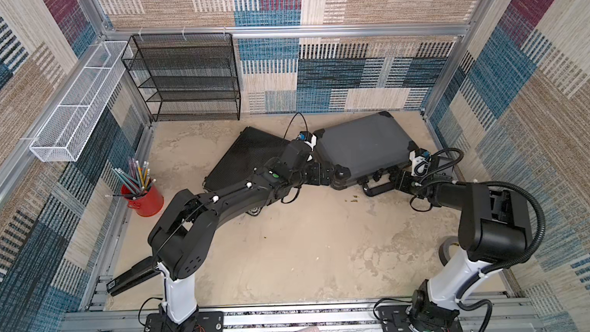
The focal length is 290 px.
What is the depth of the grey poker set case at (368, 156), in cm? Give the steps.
Edges: (357, 118), (380, 194)
Actual size ~ 28.4 cm
Apparent size = sqrt((380 - 357)**2 + (194 - 118)**2) = 79 px
Distance from the camera = focal length * actual size / apparent size = 290 * 28.4 / 79 = 104.3 cm
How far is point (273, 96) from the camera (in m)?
1.207
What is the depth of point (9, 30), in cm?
62.2
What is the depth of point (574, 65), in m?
0.640
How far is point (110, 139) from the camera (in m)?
1.001
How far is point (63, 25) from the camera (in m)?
0.786
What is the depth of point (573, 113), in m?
0.646
